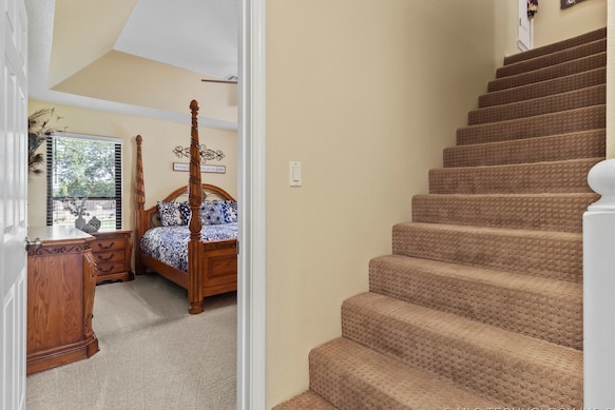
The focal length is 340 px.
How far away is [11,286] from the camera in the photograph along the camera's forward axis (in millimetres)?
1150

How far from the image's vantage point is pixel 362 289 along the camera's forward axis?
1.92 meters

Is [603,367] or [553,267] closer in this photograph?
[603,367]

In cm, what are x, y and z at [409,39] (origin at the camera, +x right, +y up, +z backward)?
(67, 109, -224)

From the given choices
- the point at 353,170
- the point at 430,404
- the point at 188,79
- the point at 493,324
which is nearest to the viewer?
the point at 430,404

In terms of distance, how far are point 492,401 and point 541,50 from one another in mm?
3425

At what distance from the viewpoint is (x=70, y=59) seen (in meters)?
3.33

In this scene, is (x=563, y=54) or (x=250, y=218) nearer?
(x=250, y=218)

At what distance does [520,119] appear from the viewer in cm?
246

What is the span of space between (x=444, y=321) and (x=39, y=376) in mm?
2428

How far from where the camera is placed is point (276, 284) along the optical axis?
1537 millimetres

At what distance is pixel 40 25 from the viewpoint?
7.66ft

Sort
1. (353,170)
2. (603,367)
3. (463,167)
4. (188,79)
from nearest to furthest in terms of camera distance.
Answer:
(603,367) → (353,170) → (463,167) → (188,79)

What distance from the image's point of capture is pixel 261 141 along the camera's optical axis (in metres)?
1.44

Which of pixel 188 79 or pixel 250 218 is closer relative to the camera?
pixel 250 218

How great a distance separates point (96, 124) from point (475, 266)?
4.88 m

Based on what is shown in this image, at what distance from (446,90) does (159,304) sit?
3367 mm

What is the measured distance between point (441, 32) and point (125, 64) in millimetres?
3773

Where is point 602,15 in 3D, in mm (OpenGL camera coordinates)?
(3574, 2303, -4187)

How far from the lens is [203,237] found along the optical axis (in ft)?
11.9

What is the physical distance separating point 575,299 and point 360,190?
1.02m

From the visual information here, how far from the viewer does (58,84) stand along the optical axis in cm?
373

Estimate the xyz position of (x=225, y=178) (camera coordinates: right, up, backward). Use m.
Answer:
(-1.43, 0.46, -5.84)
